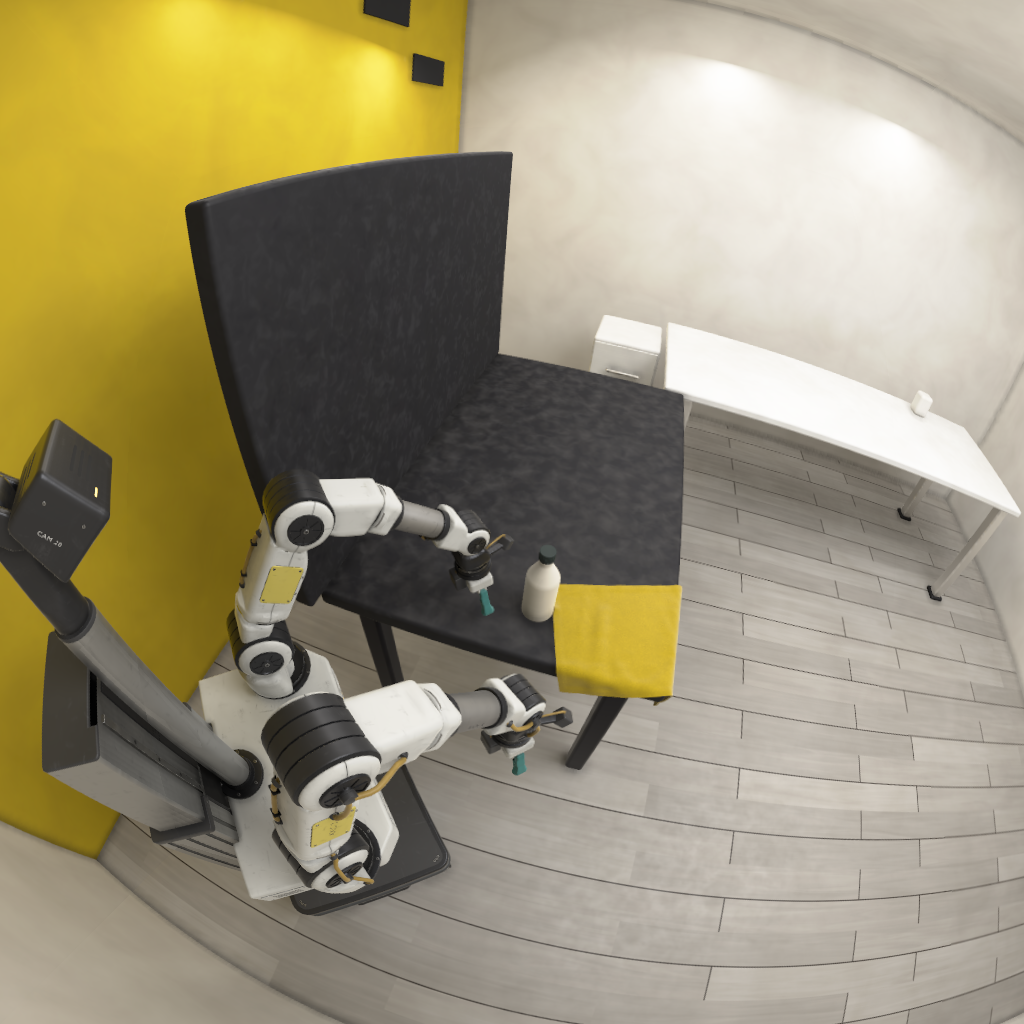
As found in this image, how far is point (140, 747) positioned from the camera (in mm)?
417

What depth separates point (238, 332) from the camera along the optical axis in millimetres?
575

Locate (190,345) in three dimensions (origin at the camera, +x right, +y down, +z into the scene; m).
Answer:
(-0.948, -0.491, 1.174)

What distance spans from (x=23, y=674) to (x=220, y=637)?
875mm

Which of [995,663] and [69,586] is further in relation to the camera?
[995,663]

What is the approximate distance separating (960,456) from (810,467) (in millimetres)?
1106

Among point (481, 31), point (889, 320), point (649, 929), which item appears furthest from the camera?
point (889, 320)

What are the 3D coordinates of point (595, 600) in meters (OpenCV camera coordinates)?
(0.184, 0.195, 1.056)

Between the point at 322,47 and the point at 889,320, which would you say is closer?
the point at 322,47

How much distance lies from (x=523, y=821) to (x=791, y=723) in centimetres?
109.1

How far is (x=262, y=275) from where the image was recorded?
1.901 feet

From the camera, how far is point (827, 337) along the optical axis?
96.80 inches

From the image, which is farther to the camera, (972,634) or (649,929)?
(972,634)

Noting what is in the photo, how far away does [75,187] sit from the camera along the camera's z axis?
23.96 inches

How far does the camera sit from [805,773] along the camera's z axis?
1.414m

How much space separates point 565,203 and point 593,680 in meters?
2.630

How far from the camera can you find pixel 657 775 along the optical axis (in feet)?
4.726

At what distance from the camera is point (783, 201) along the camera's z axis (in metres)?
2.046

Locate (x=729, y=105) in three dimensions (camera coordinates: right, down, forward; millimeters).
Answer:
(1155, -2159, 1788)

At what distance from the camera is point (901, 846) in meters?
1.133

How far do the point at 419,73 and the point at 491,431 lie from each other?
6.202ft

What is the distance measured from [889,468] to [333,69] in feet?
13.116

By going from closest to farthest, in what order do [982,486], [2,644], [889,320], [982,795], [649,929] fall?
[2,644] → [649,929] → [982,795] → [982,486] → [889,320]
